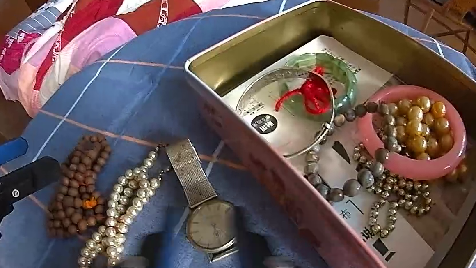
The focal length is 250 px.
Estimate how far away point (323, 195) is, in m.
0.127
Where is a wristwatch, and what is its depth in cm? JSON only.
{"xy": [210, 224], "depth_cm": 13.1}
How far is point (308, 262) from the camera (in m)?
0.113
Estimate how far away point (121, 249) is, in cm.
14.3
